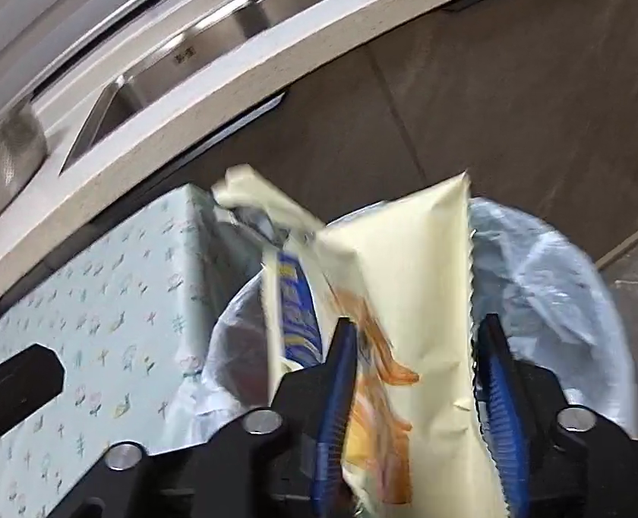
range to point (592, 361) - 222mm
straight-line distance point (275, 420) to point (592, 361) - 211mm
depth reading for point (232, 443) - 76mm
